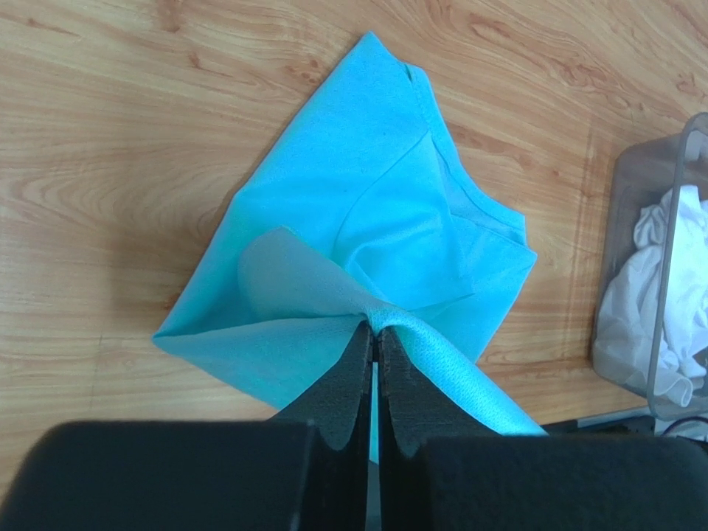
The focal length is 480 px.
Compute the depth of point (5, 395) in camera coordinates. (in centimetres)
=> I'd estimate 24.7 centimetres.
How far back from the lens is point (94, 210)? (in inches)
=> The depth is 10.3 inches.
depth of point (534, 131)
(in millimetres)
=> I'd say 446 millimetres.
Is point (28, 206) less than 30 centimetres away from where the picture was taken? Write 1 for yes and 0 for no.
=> 1
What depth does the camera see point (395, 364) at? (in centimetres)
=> Roughly 10.5 centimetres from the viewpoint.
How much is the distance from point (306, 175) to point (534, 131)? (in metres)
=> 0.248 metres
